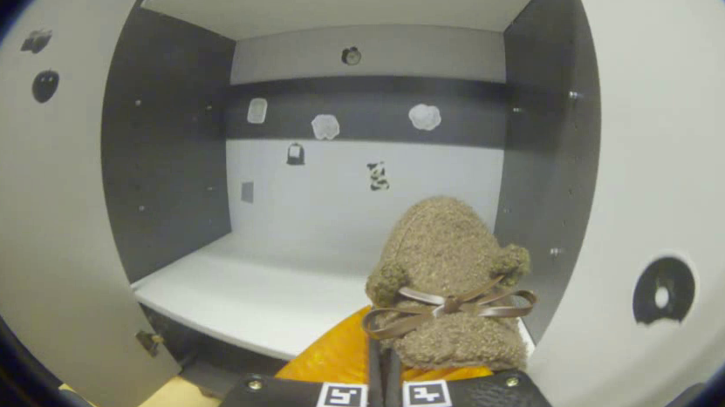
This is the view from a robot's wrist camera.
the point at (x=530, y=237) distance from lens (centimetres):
28.0
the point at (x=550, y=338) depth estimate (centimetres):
16.0
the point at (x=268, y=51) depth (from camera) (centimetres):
41.5
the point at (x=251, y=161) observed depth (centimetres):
47.4
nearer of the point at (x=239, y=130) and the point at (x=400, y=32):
point at (x=400, y=32)
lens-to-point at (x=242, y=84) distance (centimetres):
43.6
